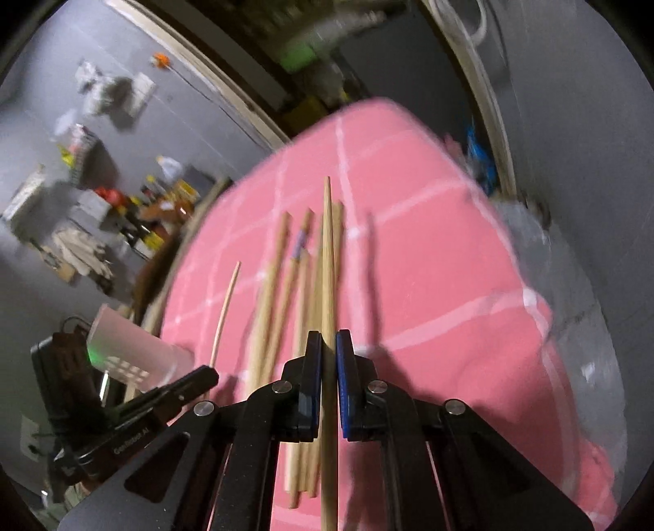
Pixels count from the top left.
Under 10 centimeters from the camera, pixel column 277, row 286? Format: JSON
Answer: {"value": false}
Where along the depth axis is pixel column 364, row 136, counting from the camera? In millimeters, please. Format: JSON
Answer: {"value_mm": 279}
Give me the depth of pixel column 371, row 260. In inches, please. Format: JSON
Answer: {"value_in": 6.8}
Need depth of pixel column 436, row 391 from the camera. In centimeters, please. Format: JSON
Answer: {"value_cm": 9.6}
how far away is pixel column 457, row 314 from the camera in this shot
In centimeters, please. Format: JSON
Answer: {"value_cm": 11.0}
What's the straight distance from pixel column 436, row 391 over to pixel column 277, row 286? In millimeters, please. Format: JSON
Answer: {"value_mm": 161}
